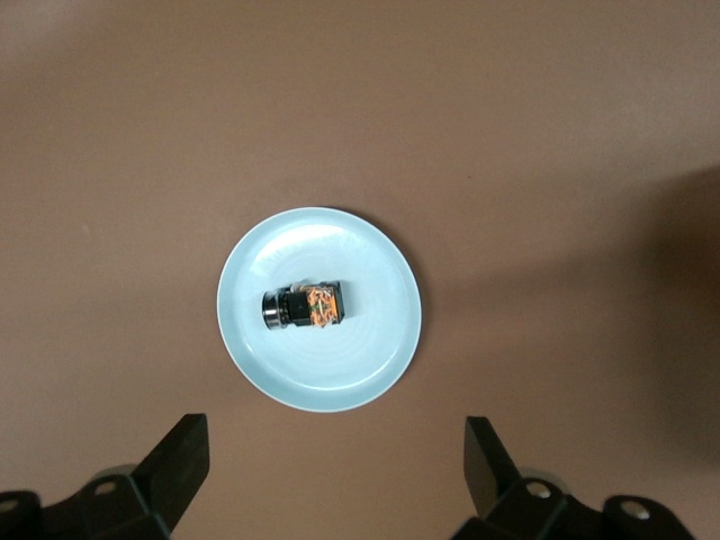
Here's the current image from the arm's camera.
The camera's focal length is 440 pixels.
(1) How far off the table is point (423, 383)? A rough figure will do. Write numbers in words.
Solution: zero centimetres
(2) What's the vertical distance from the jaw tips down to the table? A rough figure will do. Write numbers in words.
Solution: twenty-three centimetres
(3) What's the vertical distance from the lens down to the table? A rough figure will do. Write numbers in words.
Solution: thirty-eight centimetres
